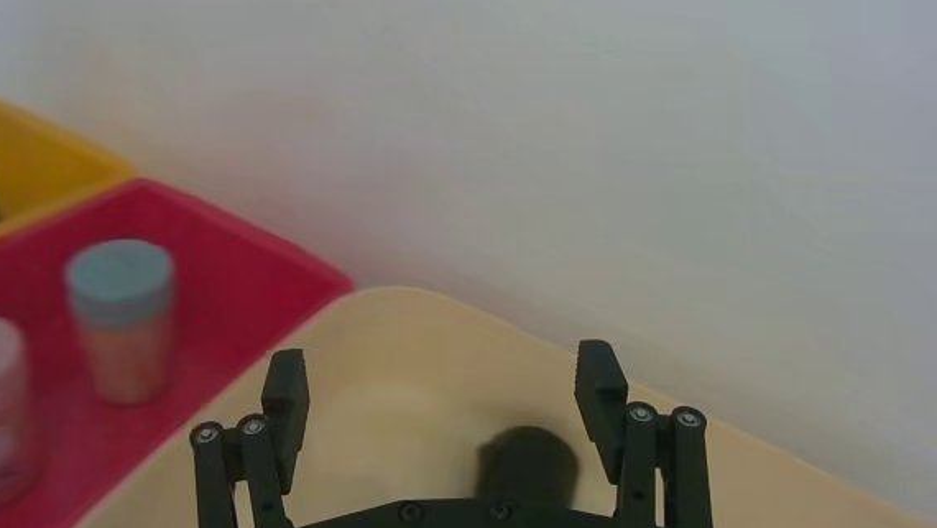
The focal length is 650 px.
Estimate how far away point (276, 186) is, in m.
0.46
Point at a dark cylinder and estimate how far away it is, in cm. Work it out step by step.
Pixel: (526, 464)
Endpoints: (478, 459), (578, 469)
Span in the image = sqrt((578 - 478)^2 + (469 - 459)^2) = 100 px
Real span ≈ 5.2 cm
Depth = focal length * real span / span in the image = 650 * 5.2 / 100 = 33.8 cm
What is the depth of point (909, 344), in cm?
31.0
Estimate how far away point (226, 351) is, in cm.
40.6
